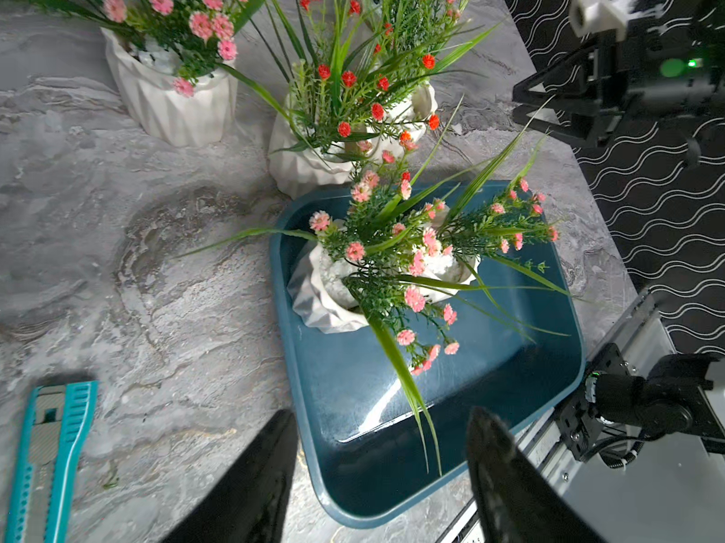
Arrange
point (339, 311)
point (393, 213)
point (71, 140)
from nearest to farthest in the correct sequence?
1. point (393, 213)
2. point (339, 311)
3. point (71, 140)

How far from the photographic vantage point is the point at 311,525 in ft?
0.913

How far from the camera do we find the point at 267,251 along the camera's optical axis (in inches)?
12.01

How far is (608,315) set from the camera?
1.689ft

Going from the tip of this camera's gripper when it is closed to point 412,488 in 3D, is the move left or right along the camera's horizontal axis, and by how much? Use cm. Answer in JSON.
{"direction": "right", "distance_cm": 3.4}

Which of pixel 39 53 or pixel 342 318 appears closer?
pixel 342 318

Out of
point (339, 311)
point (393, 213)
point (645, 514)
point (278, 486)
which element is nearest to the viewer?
point (278, 486)

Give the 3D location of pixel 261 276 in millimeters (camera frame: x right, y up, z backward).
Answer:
(-94, -4, -299)

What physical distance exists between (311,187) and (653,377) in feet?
1.593

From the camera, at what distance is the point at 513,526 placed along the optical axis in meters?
0.062

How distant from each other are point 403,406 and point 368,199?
0.244 m

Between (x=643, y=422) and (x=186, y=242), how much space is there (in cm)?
57.5

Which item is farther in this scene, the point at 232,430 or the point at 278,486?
the point at 232,430

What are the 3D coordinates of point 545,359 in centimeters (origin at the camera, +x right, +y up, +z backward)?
(24.7, -11.0, -39.4)

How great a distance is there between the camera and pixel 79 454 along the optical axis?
230 millimetres

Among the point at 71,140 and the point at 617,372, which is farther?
the point at 617,372

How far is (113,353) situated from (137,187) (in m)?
0.128

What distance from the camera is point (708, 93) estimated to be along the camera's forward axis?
244 mm

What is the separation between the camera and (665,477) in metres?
0.481

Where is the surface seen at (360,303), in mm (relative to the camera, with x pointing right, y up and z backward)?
(-1, -22, -229)

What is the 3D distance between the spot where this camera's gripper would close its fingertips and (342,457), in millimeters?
227

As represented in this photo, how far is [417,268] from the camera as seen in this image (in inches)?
6.75

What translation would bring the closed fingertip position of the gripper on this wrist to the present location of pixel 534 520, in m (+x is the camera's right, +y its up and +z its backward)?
(0.024, 0.004, 0.041)

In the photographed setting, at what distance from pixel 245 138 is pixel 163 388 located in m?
0.227

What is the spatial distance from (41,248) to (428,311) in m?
0.289

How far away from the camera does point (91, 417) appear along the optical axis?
23.2 cm

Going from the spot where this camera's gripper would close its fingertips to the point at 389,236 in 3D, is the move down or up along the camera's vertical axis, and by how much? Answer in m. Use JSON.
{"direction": "up", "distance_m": 0.068}
